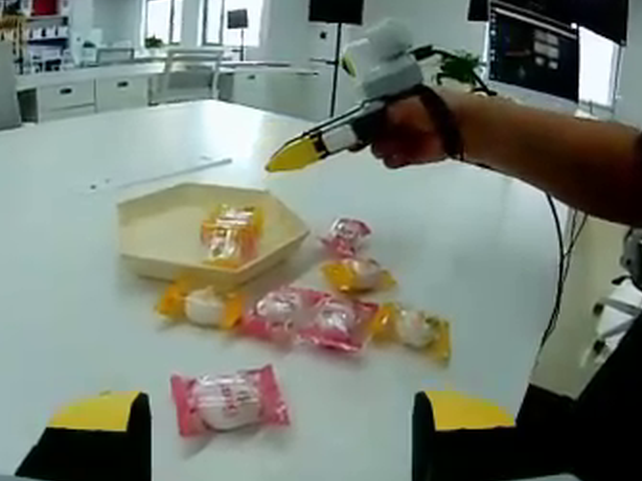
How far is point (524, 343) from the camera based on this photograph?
32.7cm

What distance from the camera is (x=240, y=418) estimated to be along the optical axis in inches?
8.64

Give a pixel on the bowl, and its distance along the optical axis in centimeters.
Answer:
(163, 234), 42.6 centimeters

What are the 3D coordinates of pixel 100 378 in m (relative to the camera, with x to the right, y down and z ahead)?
(-0.149, 0.100, 0.239)

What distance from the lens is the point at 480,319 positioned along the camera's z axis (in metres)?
0.358

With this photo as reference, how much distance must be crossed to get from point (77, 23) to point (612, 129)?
23.080 feet

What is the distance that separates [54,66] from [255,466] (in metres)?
6.885

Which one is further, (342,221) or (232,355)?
(342,221)

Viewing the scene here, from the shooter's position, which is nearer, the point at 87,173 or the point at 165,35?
the point at 87,173

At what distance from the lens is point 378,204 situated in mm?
592

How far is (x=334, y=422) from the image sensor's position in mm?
243

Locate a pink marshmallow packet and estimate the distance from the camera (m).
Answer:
(229, 401), 0.221 m

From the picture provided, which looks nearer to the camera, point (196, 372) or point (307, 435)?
point (307, 435)

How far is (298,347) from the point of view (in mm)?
305

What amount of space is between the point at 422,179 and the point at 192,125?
1.919ft

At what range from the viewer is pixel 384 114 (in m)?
0.375

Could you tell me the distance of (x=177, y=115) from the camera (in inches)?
41.19

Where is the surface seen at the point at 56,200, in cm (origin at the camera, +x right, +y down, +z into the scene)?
(-36.9, -4.9, 47.8)

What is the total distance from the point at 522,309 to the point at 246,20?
5.342 m
